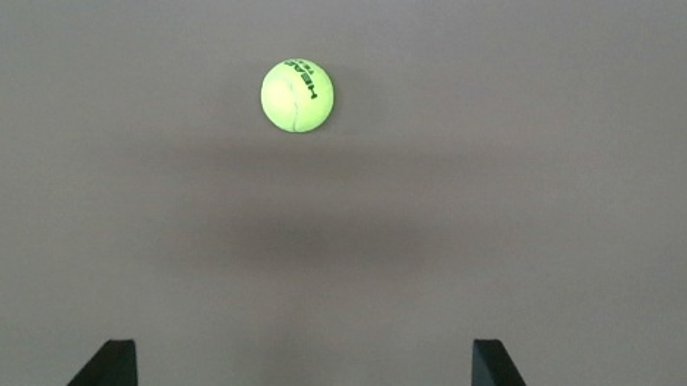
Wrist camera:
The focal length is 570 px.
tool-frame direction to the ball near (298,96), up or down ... up
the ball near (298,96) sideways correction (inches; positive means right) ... -1.1
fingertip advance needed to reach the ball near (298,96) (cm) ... 33.9
